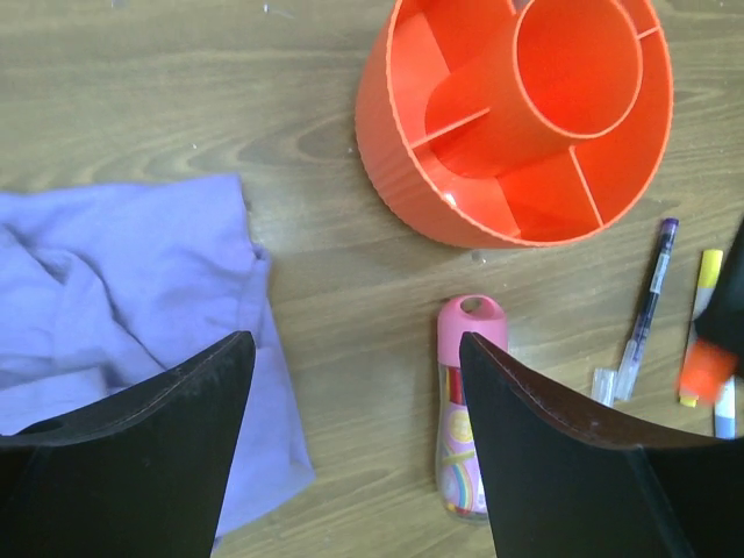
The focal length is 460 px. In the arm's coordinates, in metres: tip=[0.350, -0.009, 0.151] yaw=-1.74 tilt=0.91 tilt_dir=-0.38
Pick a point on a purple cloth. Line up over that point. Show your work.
Purple cloth: at (124, 278)
Spot straight below the gripper: (309, 317)
Error right in the picture ≈ -0.096 m
Error up in the picture ≈ 0.023 m
Picture right, in the arm's axes = (cos(yaw), sin(yaw)) = (cos(-1.74), sin(-1.74)) = (-0.168, -0.986)
Picture up, in the arm's axes = (-sin(yaw), cos(yaw)) = (0.986, -0.168)
Move = error right × picture right + error up × picture up = -0.096 × (-0.168, -0.986) + 0.023 × (0.986, -0.168) = (0.039, 0.091) m
Goal = tip + move = (0.350, -0.009) + (0.039, 0.091) = (0.389, 0.082) m
Distance to move = √(0.039² + 0.091²) = 0.099 m
Already lined up (within 0.02 m)? 0.099 ≥ 0.02, so no
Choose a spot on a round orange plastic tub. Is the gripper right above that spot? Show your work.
Round orange plastic tub: at (513, 128)
Spot straight below the gripper: (309, 317)
Error right in the picture ≈ 0.075 m
Error up in the picture ≈ 0.086 m
Picture right, in the arm's axes = (cos(yaw), sin(yaw)) = (cos(-1.74), sin(-1.74)) = (-0.168, -0.986)
Picture up, in the arm's axes = (-sin(yaw), cos(yaw)) = (0.986, -0.168)
Move = error right × picture right + error up × picture up = 0.075 × (-0.168, -0.986) + 0.086 × (0.986, -0.168) = (0.072, -0.088) m
Goal = tip + move = (0.350, -0.009) + (0.072, -0.088) = (0.422, -0.097) m
Distance to move = √(0.072² + (-0.088)²) = 0.114 m
Lined up (within 0.02 m)? 0.114 ≥ 0.02, so no
